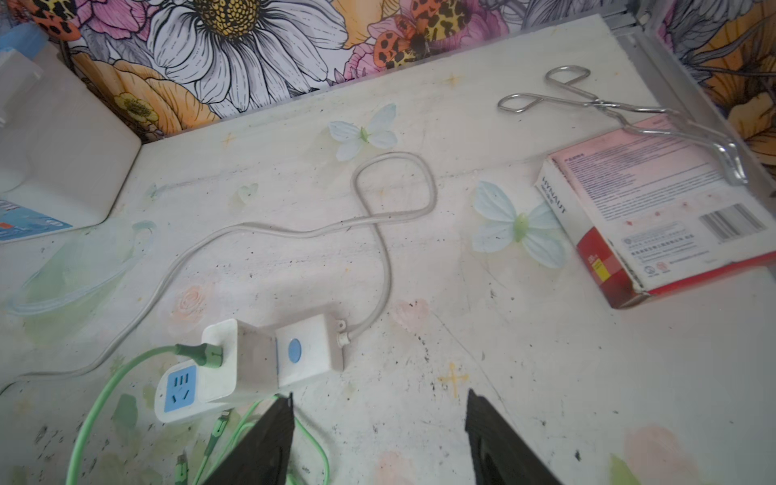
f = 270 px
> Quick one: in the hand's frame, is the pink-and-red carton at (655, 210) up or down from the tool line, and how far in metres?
up 0.020
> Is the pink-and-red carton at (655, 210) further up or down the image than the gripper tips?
up
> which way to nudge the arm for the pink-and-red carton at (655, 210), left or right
right
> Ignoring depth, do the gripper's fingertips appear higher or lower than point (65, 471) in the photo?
higher
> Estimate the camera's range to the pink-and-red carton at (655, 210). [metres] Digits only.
0.216
